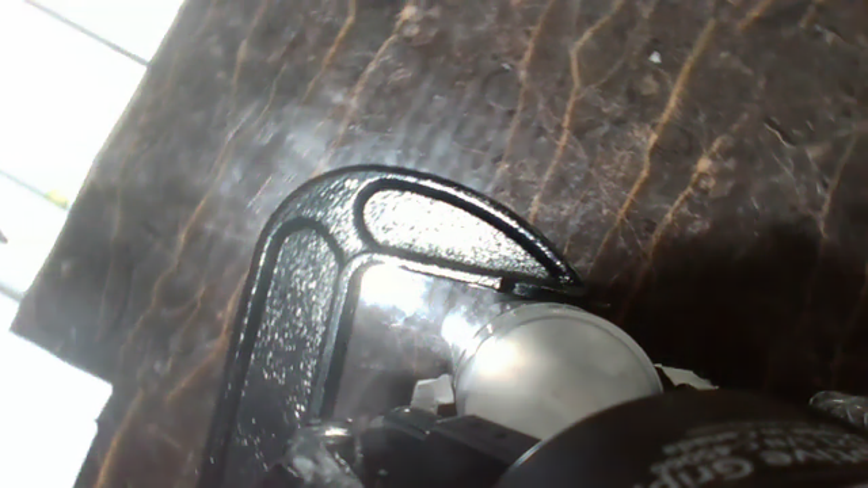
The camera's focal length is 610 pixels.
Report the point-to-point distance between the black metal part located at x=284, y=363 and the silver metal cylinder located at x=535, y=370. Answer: ~0.117 meters
